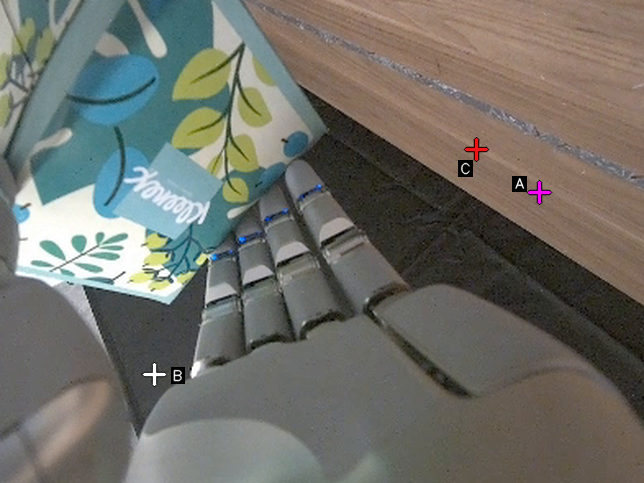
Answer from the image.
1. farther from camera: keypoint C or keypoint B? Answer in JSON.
{"answer": "keypoint B"}
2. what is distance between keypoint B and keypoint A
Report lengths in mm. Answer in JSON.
{"answer_mm": 824}
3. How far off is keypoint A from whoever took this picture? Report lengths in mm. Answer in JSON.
{"answer_mm": 503}
